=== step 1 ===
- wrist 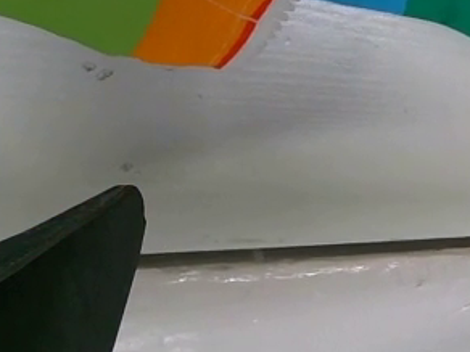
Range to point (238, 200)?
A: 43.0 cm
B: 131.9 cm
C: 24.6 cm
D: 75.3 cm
C
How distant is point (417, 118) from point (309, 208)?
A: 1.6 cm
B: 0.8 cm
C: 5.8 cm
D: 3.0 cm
C
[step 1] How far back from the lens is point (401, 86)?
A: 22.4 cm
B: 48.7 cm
A
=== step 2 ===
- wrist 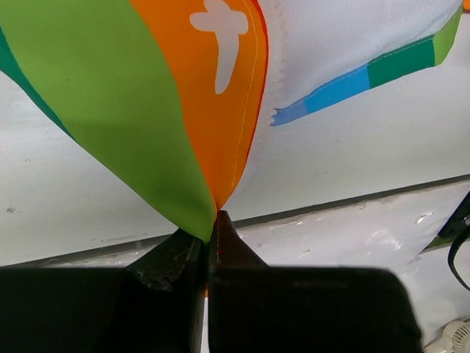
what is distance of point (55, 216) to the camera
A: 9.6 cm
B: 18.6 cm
B
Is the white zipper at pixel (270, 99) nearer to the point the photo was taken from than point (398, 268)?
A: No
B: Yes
B
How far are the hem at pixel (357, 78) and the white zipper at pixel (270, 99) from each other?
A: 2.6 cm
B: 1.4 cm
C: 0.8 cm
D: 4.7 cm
D
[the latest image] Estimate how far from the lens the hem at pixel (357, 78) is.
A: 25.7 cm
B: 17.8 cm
B
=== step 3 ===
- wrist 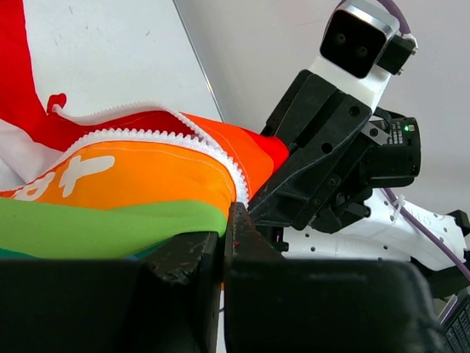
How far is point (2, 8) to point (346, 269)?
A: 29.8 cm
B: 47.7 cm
B
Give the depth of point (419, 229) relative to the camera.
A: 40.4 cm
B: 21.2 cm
A
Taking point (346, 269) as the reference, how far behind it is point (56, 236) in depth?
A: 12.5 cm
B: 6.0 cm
B
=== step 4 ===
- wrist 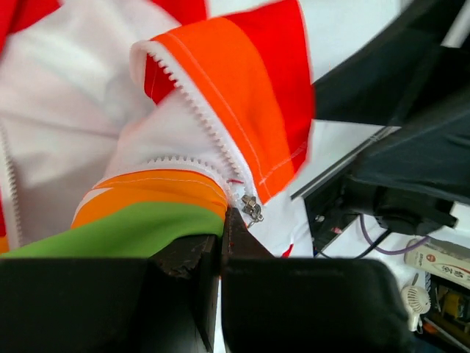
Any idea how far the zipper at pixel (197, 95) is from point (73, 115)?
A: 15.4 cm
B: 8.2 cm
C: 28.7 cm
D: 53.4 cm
A
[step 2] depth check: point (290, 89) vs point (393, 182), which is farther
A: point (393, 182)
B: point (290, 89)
A
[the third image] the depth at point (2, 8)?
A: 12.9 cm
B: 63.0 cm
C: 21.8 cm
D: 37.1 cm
D
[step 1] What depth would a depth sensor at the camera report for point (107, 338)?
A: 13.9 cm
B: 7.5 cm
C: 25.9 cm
A
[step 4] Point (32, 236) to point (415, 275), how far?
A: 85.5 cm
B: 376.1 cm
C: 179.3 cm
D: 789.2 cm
A
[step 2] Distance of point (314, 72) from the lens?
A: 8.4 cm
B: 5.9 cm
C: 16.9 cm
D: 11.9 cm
C
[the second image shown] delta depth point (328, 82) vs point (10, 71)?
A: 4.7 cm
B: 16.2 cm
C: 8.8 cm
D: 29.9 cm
A
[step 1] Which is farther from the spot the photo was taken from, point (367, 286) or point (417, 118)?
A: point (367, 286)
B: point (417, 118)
A
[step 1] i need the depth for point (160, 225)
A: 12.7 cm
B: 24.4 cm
B
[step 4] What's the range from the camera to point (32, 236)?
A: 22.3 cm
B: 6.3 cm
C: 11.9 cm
A
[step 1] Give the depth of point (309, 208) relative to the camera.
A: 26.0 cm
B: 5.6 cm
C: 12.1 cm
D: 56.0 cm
A
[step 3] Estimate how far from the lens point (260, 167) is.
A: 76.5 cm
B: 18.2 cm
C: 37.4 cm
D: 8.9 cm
B
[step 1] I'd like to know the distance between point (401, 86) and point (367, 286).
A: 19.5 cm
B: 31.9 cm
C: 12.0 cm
C
